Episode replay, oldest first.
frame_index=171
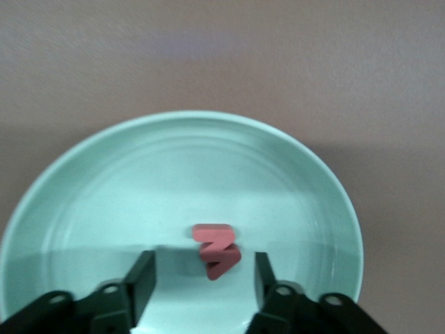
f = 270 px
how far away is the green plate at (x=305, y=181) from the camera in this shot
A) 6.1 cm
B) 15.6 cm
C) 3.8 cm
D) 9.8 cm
B
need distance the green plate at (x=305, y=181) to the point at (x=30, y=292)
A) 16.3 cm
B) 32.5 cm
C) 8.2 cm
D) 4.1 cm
A
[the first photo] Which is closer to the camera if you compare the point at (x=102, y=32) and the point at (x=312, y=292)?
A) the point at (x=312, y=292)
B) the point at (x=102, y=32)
B
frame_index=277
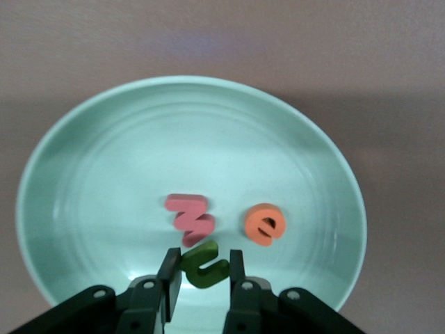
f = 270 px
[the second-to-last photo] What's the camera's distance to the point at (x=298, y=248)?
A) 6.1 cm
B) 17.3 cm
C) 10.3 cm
B
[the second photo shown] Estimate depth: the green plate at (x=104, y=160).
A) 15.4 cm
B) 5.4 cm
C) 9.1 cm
A
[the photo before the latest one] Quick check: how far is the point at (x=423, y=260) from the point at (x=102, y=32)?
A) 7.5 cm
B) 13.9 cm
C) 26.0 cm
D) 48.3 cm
C
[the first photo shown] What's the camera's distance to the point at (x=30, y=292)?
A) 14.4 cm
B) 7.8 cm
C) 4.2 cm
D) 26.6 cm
A
